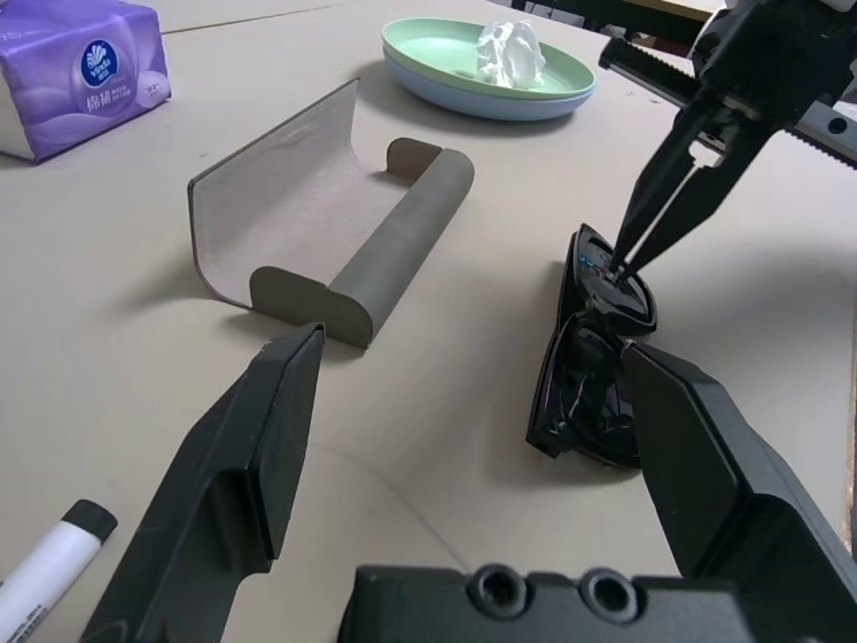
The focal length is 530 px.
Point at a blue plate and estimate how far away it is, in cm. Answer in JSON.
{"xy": [498, 107], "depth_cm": 40.5}
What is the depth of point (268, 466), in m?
0.085
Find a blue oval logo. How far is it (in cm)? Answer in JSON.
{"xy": [99, 60], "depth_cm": 30.8}
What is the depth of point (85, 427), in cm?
18.3
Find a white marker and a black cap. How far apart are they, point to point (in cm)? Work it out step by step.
White marker: at (31, 590), depth: about 13.4 cm
Black cap: at (90, 516), depth: about 14.9 cm
Offset in the image plane: about 1.5 cm
Depth offset = 14.9 - 13.4 = 1.5 cm
Distance = sqrt(offset in the image plane^2 + depth offset^2) = sqrt(1.5^2 + 1.5^2) = 2.1 cm
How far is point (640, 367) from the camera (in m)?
0.118
